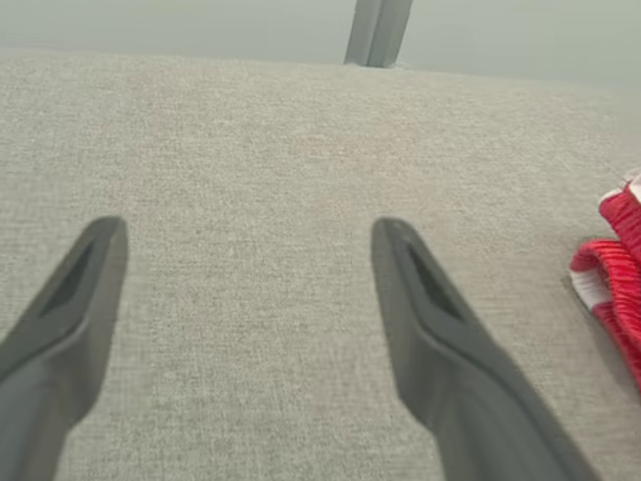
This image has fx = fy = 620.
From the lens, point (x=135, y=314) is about 22.1 cm away.
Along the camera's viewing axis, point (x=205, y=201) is 27.9 cm out.
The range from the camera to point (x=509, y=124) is 40.0 cm.
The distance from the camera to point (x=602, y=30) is 85.5 cm.
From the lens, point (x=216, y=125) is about 33.4 cm away.
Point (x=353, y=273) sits 26.0 cm from the camera.
